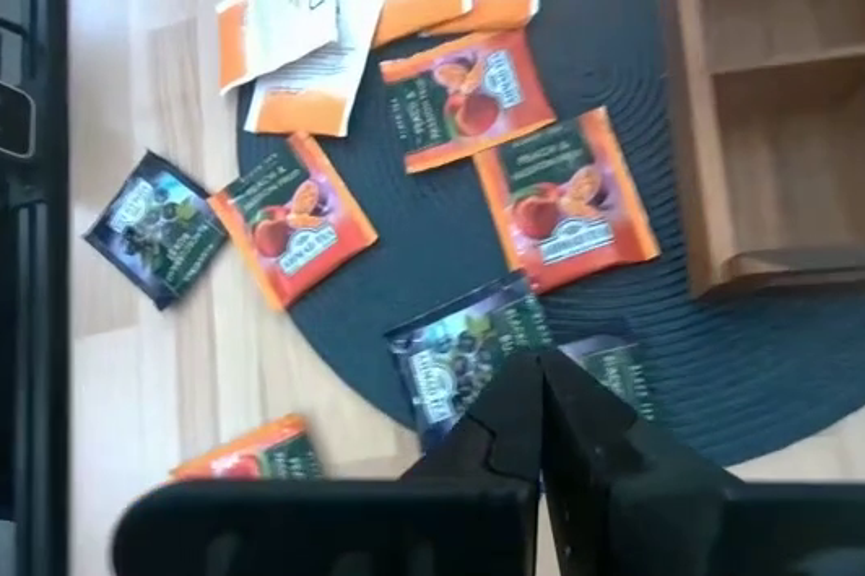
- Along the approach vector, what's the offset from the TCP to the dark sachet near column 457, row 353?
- Depth-wise, along the approach, the dark sachet near column 457, row 353 lies in front of the fingers by 121 mm.
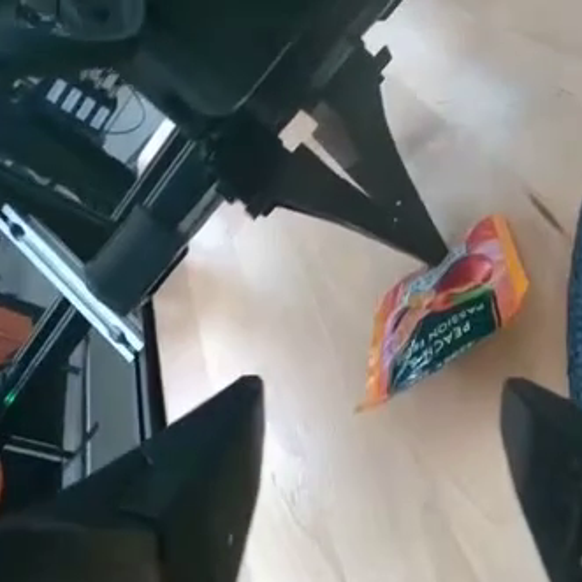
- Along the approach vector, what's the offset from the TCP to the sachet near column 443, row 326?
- Depth-wise, along the approach, the sachet near column 443, row 326 lies in front of the fingers by 82 mm.
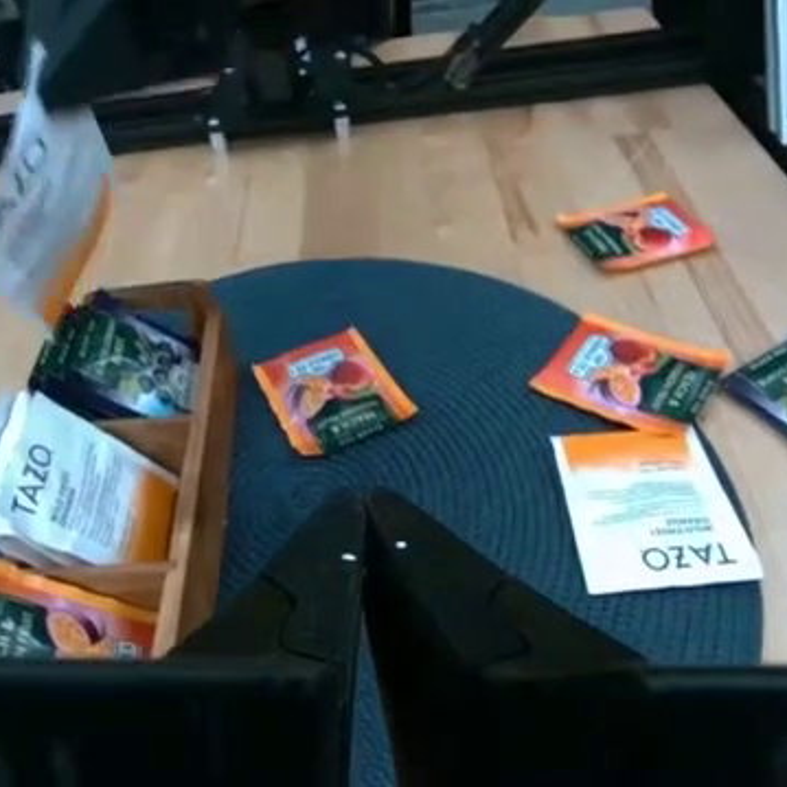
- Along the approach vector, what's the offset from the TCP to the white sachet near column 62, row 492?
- Depth-wise, along the approach, the white sachet near column 62, row 492 lies in front of the fingers by 165 mm.
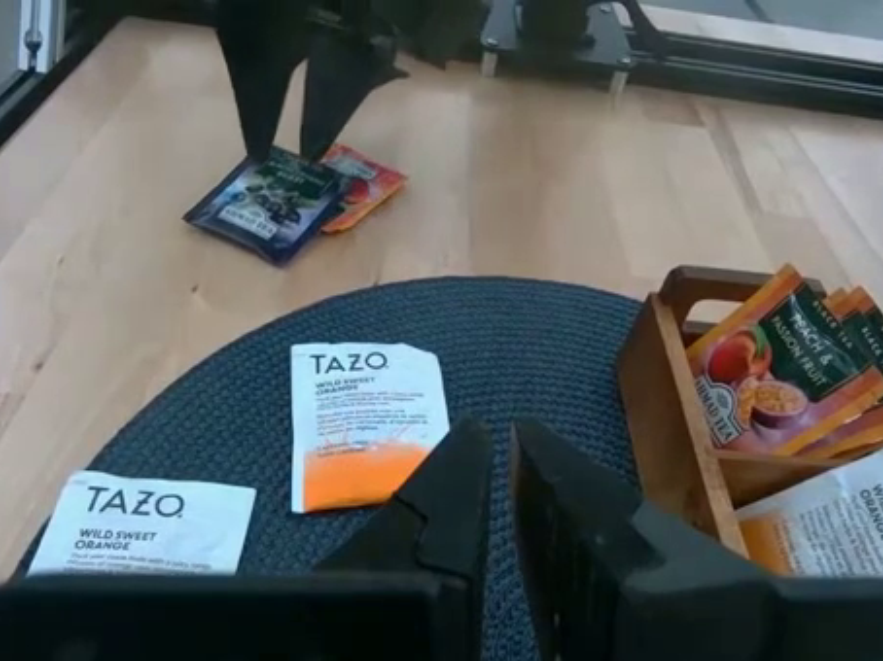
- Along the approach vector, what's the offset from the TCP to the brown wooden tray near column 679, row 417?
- Depth-wise, along the approach, the brown wooden tray near column 679, row 417 lies in front of the fingers by 120 mm.
